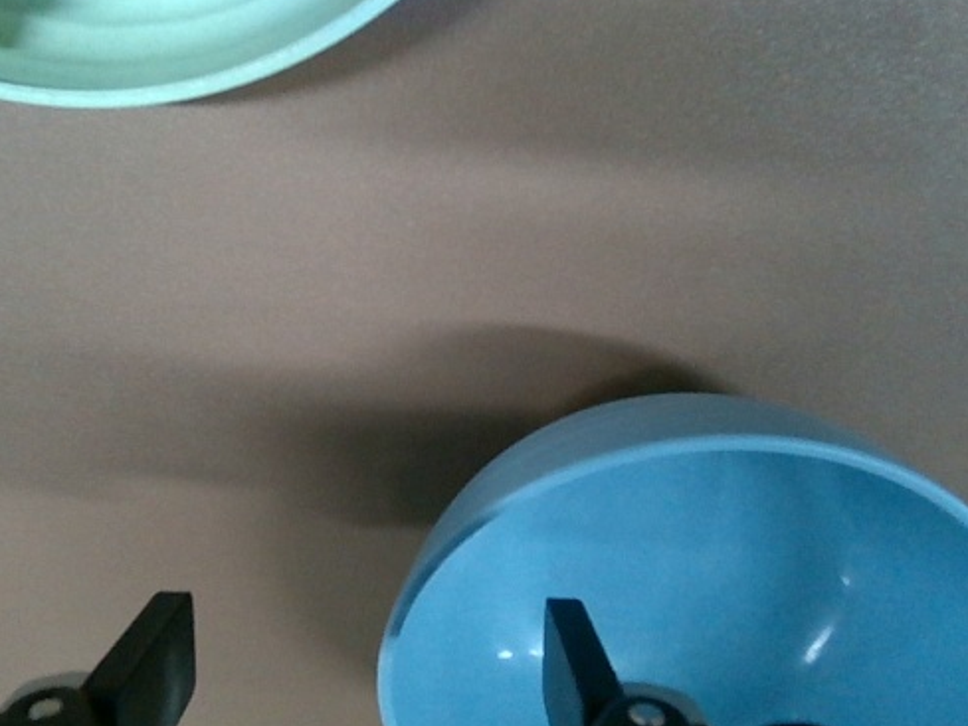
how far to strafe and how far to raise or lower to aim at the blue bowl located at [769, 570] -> 10.6 centimeters right and 0.2 centimeters up
